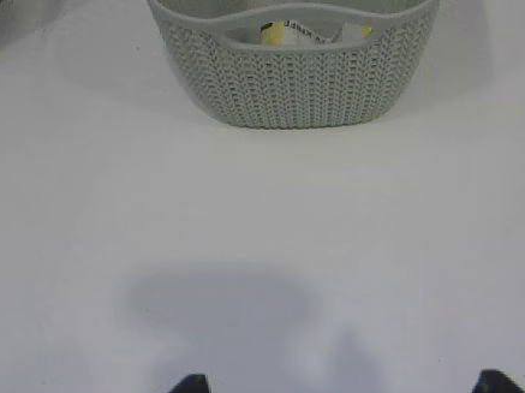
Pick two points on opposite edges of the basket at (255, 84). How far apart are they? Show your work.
Actual size ~ 12.9 cm
Edges: (177, 64), (417, 64)
Size in pixels = 417 - 177 = 240 px
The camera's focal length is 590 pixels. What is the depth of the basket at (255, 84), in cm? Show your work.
Depth = focal length * actual size / size in pixels = 590 * 12.9 / 240 = 31.7 cm
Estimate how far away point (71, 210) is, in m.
0.33
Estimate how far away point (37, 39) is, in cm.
38.8
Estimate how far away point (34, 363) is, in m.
0.29
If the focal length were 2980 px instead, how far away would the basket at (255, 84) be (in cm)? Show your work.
Depth = focal length * actual size / size in pixels = 2980 * 12.9 / 240 = 160.2 cm
